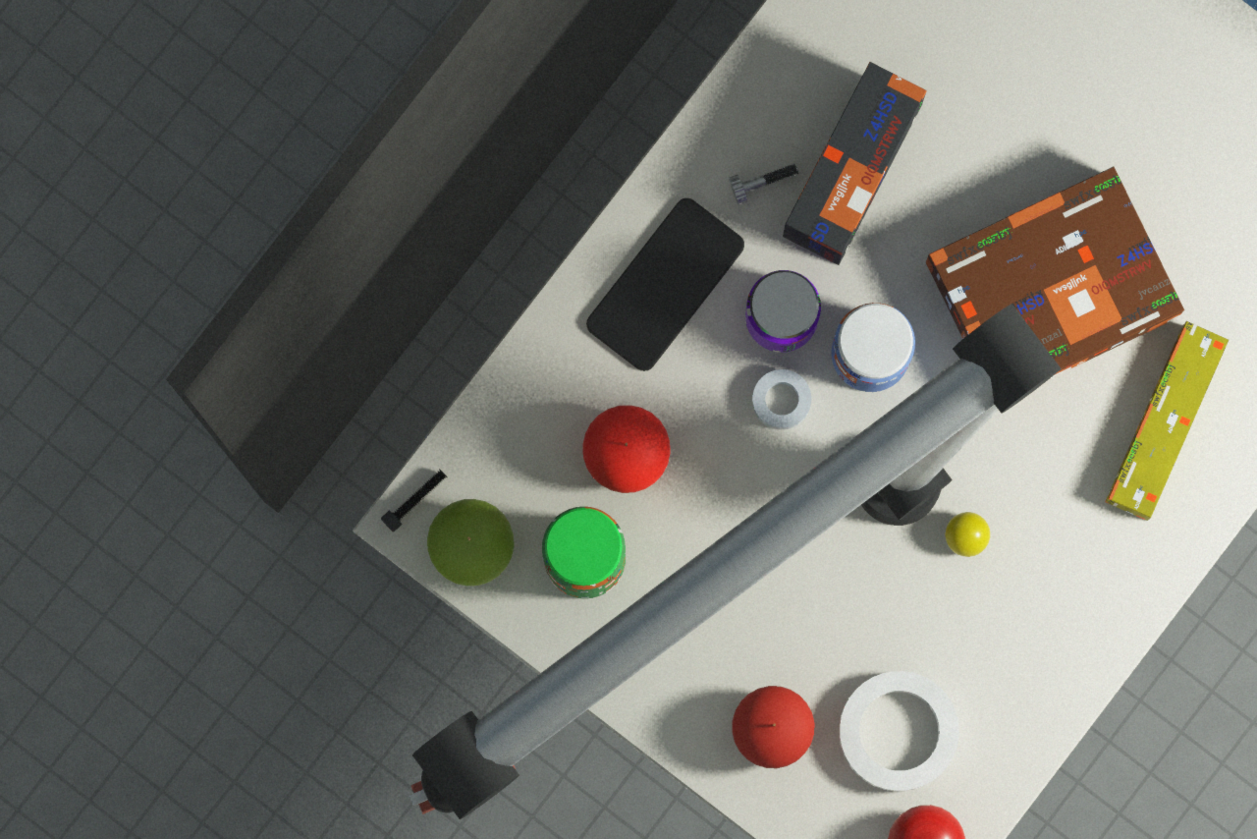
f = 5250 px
Which is farther from the spot the photo was taken from, the bolt at [406, 507] or the spot at [30, 305]?
[A] the bolt at [406, 507]
[B] the spot at [30, 305]
Answer: B
Report the depth value at the jar at [783, 310].
[A] 16.2 ft
[B] 33.2 ft
Answer: A
Which would the camera see as farther away: the spot at [450, 760] or the spot at [622, 159]?
[A] the spot at [450, 760]
[B] the spot at [622, 159]
Answer: B
